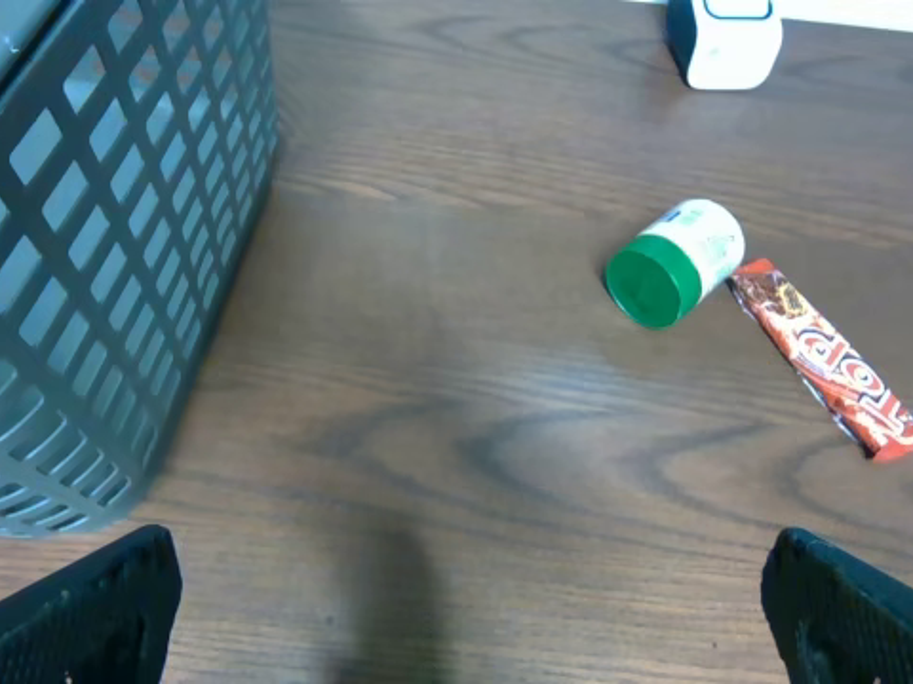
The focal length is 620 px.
How wide does the bottle measure (m)? Return JSON. Answer: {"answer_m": 0.062}
How far does the bottle lie from the point of view of this shot (m)? Return JSON. Answer: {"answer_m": 0.420}
The bottle: how long (m)? Return JSON. Answer: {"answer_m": 0.100}
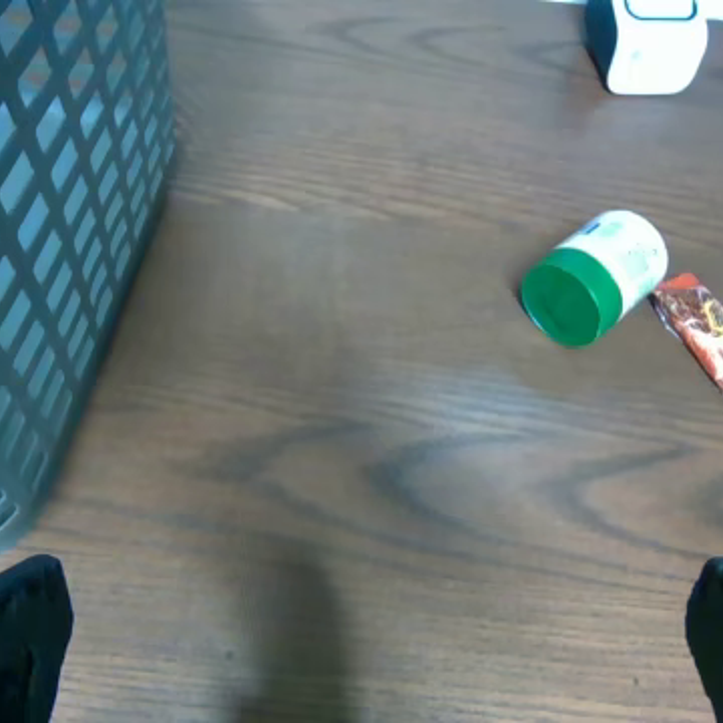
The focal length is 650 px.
How far does the bottle at column 603, row 270 lie from the point of view of this shot (m)? Return JSON. Answer: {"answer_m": 0.420}
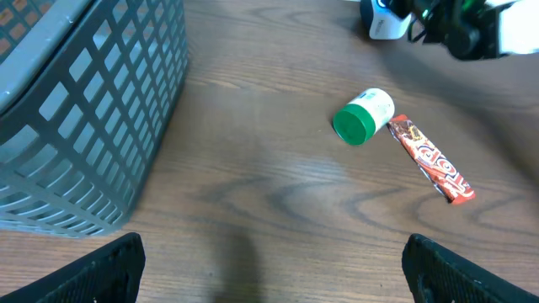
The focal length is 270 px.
How far does the bottle at column 367, row 113 lie from the point of view of this shot (m)? Return JSON. Answer: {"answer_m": 0.419}
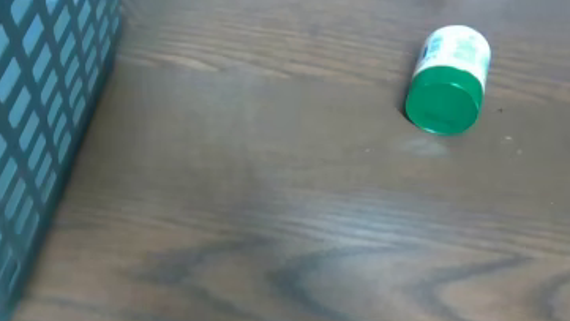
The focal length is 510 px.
How far does the bottle lie from the point of view of this shot (m)? Return JSON. Answer: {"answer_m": 0.450}
